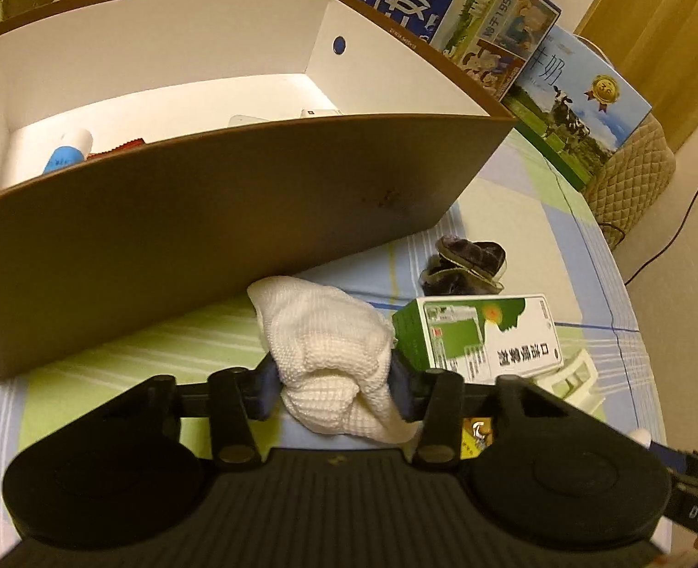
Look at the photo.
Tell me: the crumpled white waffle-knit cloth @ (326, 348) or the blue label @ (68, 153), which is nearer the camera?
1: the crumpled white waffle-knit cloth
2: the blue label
1
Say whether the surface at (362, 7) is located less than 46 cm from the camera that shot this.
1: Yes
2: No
1
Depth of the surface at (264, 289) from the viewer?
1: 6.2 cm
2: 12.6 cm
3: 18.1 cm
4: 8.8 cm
3
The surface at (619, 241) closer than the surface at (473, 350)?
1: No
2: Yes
1
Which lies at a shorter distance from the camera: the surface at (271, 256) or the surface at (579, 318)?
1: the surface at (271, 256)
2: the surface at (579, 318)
1
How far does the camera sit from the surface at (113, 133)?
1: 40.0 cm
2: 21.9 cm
2
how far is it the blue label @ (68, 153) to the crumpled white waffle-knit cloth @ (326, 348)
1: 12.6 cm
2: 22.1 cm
2
